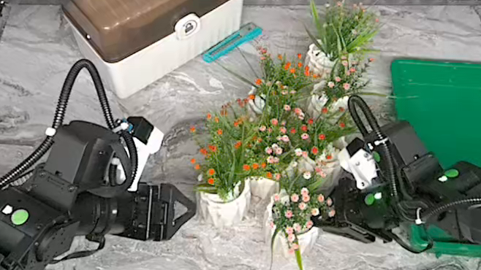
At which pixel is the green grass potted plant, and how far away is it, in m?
(343, 27), 1.020 m
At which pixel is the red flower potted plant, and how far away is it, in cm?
(284, 78), 91.5 cm
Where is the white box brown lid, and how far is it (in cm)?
(134, 12), 92.2 cm
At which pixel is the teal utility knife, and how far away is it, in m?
(248, 33), 1.147 m
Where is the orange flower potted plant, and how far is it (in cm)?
(225, 163), 80.5 cm
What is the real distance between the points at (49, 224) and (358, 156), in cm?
47.0
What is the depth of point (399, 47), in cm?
115.1
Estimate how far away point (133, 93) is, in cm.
105.7
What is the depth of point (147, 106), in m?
1.055
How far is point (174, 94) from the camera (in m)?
1.074
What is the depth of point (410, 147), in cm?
68.9
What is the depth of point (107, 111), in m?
0.669
